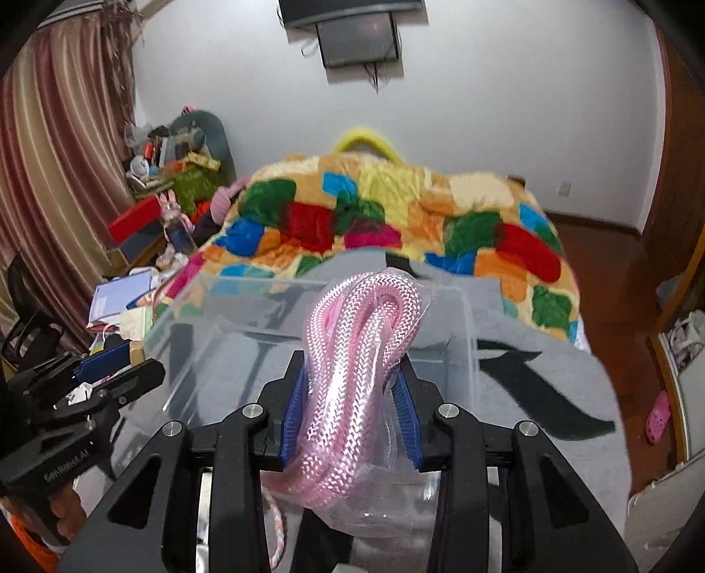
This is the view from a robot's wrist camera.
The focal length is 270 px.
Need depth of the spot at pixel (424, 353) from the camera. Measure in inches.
9.3 inches
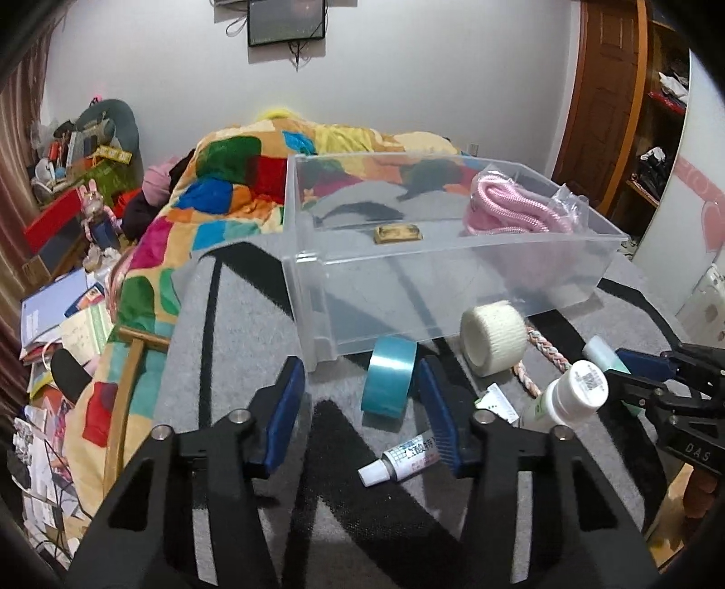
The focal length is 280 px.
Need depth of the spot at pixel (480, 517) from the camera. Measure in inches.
1.6 inches
